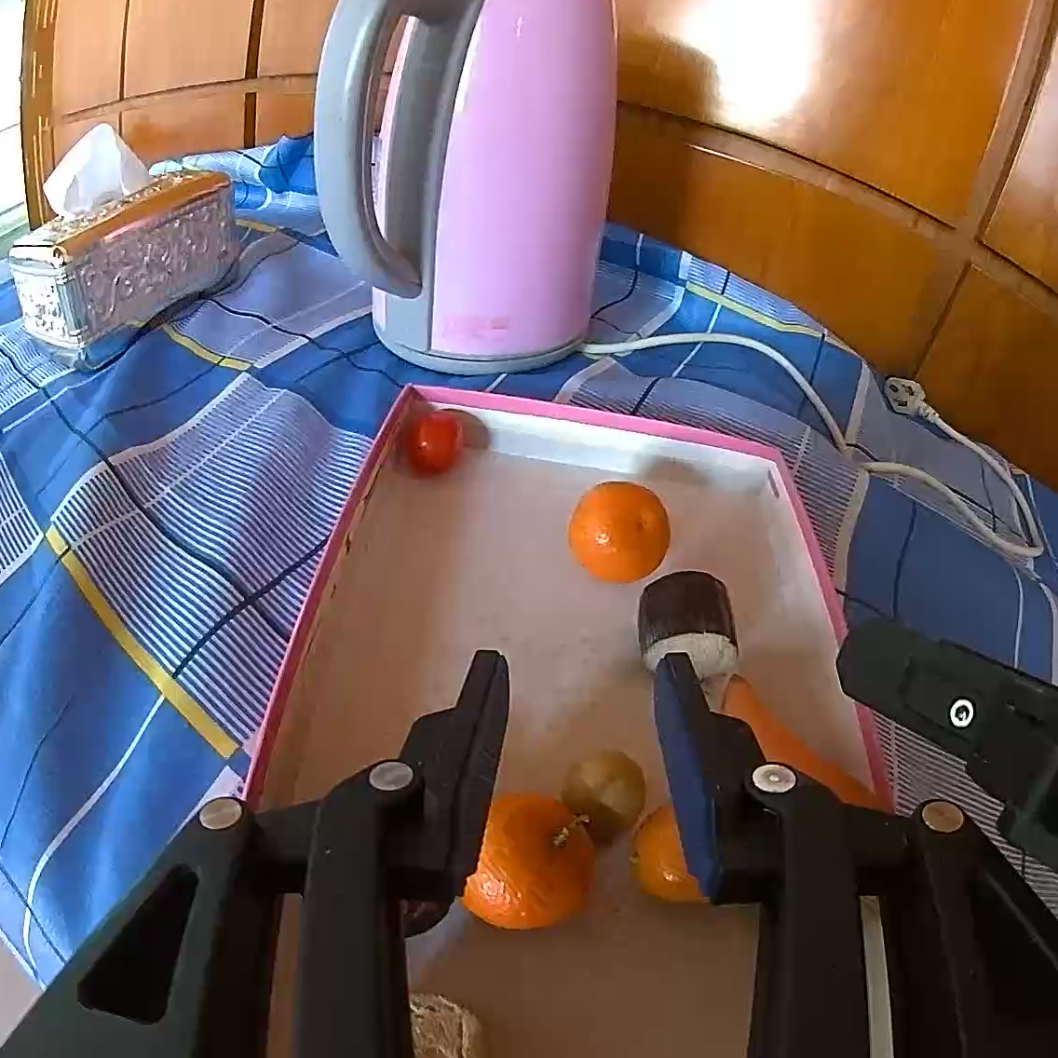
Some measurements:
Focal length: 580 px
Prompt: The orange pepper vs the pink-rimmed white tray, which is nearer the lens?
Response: orange pepper

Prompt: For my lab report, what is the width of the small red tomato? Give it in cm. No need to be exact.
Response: 3

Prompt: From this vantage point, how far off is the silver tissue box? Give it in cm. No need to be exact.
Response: 27

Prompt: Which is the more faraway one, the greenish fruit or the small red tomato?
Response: small red tomato

